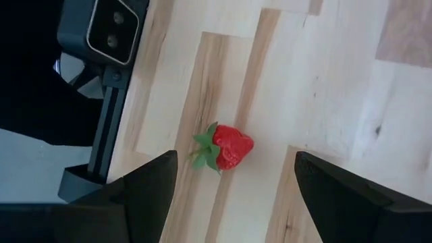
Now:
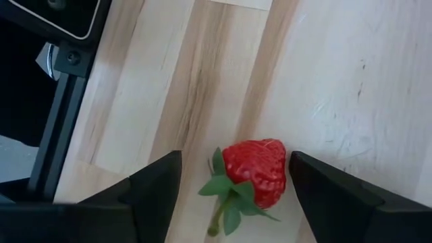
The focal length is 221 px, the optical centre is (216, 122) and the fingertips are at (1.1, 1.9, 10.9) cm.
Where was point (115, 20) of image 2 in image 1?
[145, 48]
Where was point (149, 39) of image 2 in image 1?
[170, 60]
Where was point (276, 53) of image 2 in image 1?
[259, 68]
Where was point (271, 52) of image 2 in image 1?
[256, 67]
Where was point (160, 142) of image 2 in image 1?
[182, 132]
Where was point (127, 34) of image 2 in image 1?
[154, 57]
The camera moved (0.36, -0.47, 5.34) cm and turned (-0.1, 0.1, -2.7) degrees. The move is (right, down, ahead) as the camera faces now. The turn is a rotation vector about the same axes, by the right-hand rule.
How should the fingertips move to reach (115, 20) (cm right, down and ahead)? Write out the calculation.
Match in image 1: (145, 48)
Lens distortion: small
Corrected for the turn = (145, 48) rotated by (0.1, -0.1, 2.7) degrees = (148, 44)
Shift in x = 148 - 115 = 33 px
Pixels from centre = 148 - 216 = -68 px
Depth = (focal length * move right - pixels from centre * move ahead) / shift = (221 * 0.36 - (-68) * 5.34) / 33 = (79.56 - (-363.12)) / 33 = 442.68 / 33 = 13.4 cm
Right of the camera = (x - centre x) * depth / focal length = (115 - 216) * 13.4 / 221 = -6.1 cm
Down from the camera = (y - centre y) * depth / focal length = (20 - 122) * 13.4 / 221 = -6.2 cm
Offset = (right, down, depth) - fingertips = (-6.1, -6.2, 13.4) - (1.1, 1.9, 10.9) = (-7.2, -8.1, 2.5) cm
Is that point where the fingertips would close? no
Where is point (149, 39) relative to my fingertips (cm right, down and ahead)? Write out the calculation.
Match in image 1: (170, 60)
Lens distortion: small
Corrected for the turn = (170, 60) rotated by (0.1, -0.1, 2.7) degrees = (173, 57)
Shift in x = 173 - 149 = 24 px
Pixels from centre = 173 - 216 = -43 px
Depth = (focal length * move right - pixels from centre * move ahead) / shift = (221 * 0.36 - (-43) * 5.34) / 24 = (79.56 - (-229.62)) / 24 = 309.18 / 24 = 12.9 cm
Right of the camera = (x - centre x) * depth / focal length = (149 - 216) * 12.9 / 221 = -3.9 cm
Down from the camera = (y - centre y) * depth / focal length = (39 - 122) * 12.9 / 221 = -4.8 cm
Offset = (right, down, depth) - fingertips = (-3.9, -4.8, 12.9) - (1.1, 1.9, 10.9) = (-5.0, -6.7, 2.0) cm
Is that point where the fingertips would close? no
